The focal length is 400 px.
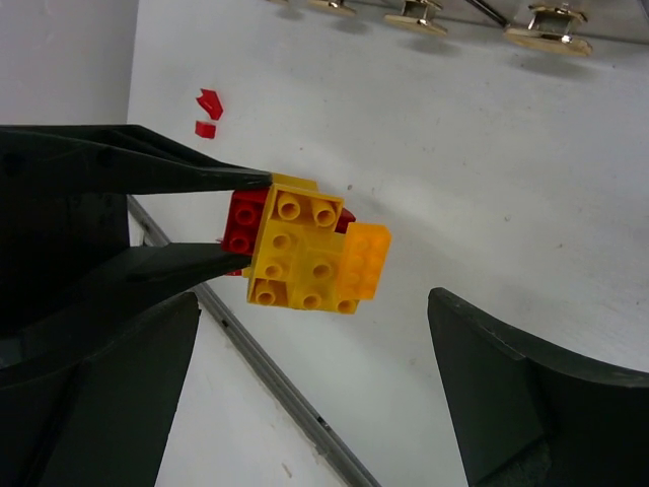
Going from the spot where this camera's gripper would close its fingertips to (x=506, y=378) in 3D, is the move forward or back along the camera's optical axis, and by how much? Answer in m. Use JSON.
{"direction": "back", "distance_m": 0.064}

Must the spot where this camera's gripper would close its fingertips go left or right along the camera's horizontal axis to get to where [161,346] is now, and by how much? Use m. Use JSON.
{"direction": "left", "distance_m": 0.043}

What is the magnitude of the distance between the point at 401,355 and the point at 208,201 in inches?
12.46

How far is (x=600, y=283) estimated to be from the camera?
206 mm

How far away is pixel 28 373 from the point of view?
0.076 metres

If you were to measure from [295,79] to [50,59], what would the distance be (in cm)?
52.7

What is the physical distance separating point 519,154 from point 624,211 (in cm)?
6.1

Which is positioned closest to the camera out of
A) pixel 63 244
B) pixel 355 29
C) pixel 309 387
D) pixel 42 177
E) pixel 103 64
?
pixel 42 177

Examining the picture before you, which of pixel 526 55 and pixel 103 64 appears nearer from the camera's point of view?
pixel 526 55

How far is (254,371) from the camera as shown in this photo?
450 mm

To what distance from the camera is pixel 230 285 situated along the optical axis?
1.562 ft

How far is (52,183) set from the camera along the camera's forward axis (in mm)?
133

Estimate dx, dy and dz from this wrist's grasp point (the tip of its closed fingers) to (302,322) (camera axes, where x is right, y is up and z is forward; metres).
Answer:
(-0.018, -0.053, 0.234)

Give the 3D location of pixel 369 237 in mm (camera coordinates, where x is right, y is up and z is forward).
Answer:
(17, 3, 161)

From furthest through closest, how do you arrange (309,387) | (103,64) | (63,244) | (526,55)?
(103,64) → (309,387) → (526,55) → (63,244)

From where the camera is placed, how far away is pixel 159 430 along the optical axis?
0.376 ft

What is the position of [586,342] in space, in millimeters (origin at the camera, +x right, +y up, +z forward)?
(140, -52, 213)

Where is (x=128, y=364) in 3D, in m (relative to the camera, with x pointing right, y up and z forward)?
(-0.048, -0.029, 0.097)

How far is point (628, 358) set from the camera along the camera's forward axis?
7.87 inches

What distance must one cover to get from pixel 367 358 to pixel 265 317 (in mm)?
141

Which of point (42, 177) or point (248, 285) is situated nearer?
point (42, 177)

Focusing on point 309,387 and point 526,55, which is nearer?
point 526,55

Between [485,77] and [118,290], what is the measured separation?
23.2 cm

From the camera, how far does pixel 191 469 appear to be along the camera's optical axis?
1.959 feet

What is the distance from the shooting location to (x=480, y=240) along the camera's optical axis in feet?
0.825

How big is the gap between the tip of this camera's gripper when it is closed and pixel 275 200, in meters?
0.051

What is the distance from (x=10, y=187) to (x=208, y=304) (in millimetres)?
409
